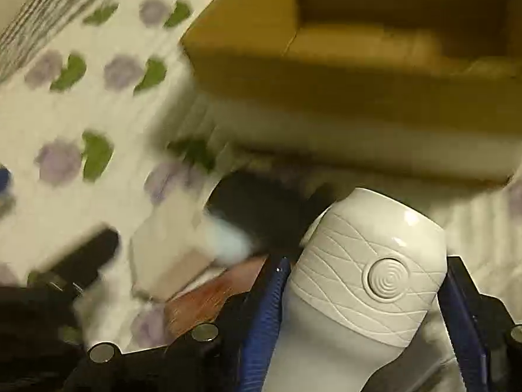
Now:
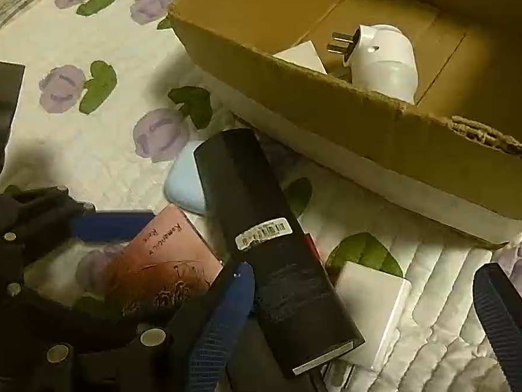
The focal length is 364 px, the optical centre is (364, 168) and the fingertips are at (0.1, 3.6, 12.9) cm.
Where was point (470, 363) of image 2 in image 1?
out of view
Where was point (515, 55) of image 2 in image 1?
[458, 42]
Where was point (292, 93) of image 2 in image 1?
[311, 81]
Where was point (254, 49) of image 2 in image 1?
[269, 54]
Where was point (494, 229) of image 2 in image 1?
[505, 156]
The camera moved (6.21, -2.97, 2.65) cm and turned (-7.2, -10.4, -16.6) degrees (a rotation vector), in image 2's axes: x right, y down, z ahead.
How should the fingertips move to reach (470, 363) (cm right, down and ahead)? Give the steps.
In image 1: out of view, so can't triangulate
Depth by eye ≈ 16.0 cm
Right of the camera ≈ 5.4 cm
Down from the camera ≈ 9.9 cm
Offset = (right, down, depth) − fingertips = (5.4, 9.9, 16.0) − (0.1, 3.6, 12.9) = (5.3, 6.3, 3.1) cm
Between the fingers? no
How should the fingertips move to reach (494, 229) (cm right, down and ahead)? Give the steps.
In image 1: (505, 156)
Lens distortion: small
Corrected for the turn = (505, 156) rotated by (7.2, 10.4, 16.6) degrees = (592, 162)
Shift in x = 592 − 494 = 98 px
Pixels from centre = 592 − 364 = 228 px
Depth = (focal length × move right − pixels from centre × move ahead) ÷ shift = (364 × 6.21 − 228 × 2.65) ÷ 98 = (2260.44 − 604.2) ÷ 98 = 1656.24 ÷ 98 = 16.9 cm
Right of the camera ≈ 6.3 cm
Down from the camera ≈ 3.0 cm
Offset = (right, down, depth) − fingertips = (6.3, 3.0, 16.9) − (0.1, 3.6, 12.9) = (6.2, -0.6, 4.0) cm
Between the fingers? no
